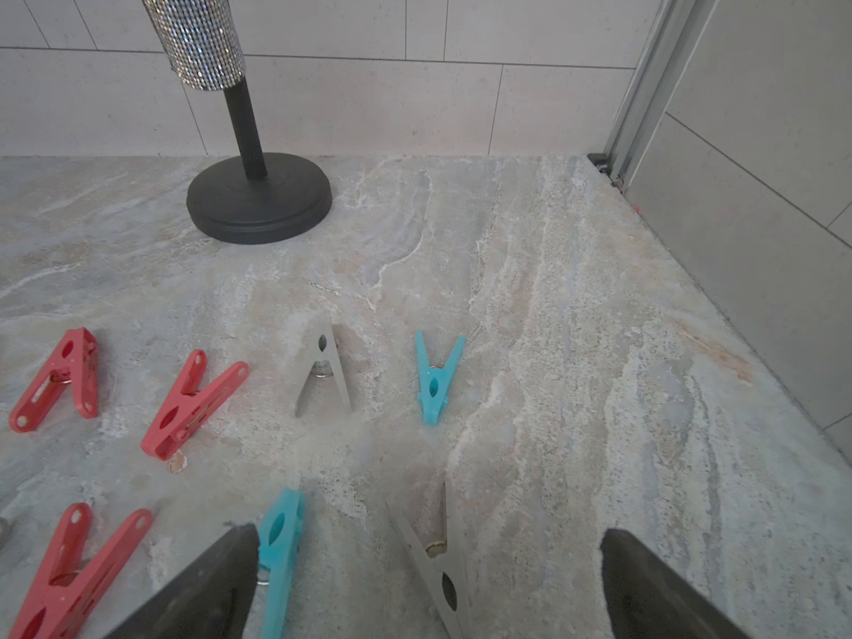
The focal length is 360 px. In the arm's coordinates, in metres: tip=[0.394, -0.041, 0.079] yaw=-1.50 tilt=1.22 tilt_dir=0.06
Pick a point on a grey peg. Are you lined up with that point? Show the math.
Grey peg: pixel (441, 559)
Spot straight below the gripper: (423, 591)
Offset right in the image ≈ 0.007 m
Offset up in the image ≈ 0.010 m
Image right, in the arm's axes = (cos(yaw), sin(yaw)) = (cos(-1.50), sin(-1.50)) = (0.071, -0.997)
Image up, in the arm's axes = (-sin(yaw), cos(yaw)) = (0.997, 0.071)
Move = offset right * image right + offset up * image up = 0.007 * (0.071, -0.997) + 0.010 * (0.997, 0.071) = (0.010, -0.006) m
Goal = tip + move = (0.394, -0.041) + (0.010, -0.006) = (0.404, -0.047) m
Length of the move = sqrt(0.010^2 + (-0.006)^2) = 0.012 m
Lined up (within 0.02 m)? 0.012 < 0.02, so yes
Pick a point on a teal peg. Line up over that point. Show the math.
Teal peg: pixel (279, 546)
Spot straight below the gripper: (423, 591)
Offset right in the image ≈ -0.057 m
Offset up in the image ≈ 0.012 m
Image right, in the arm's axes = (cos(yaw), sin(yaw)) = (cos(-1.50), sin(-1.50)) = (0.071, -0.997)
Image up, in the arm's axes = (-sin(yaw), cos(yaw)) = (0.997, 0.071)
Move = offset right * image right + offset up * image up = -0.057 * (0.071, -0.997) + 0.012 * (0.997, 0.071) = (0.008, 0.058) m
Goal = tip + move = (0.394, -0.041) + (0.008, 0.058) = (0.402, 0.017) m
Length of the move = sqrt(0.008^2 + 0.058^2) = 0.059 m
Already lined up (within 0.02 m)? 0.059 >= 0.02, so no
